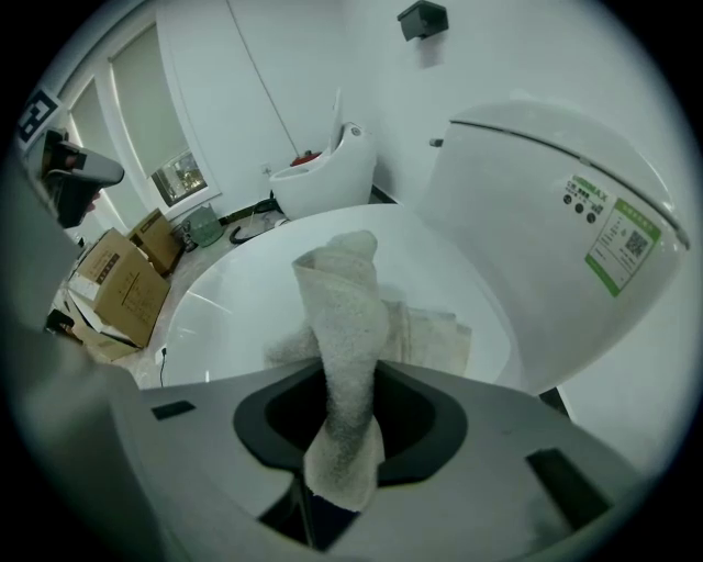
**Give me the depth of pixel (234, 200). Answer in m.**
roughly 1.437 m

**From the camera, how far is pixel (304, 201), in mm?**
roughly 900 mm

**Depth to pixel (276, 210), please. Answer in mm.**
roughly 1546 mm

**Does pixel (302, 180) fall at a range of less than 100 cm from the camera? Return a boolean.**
true

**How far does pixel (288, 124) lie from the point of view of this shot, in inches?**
roughly 43.8 in

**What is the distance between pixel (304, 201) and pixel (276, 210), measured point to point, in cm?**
roughly 84.7 cm

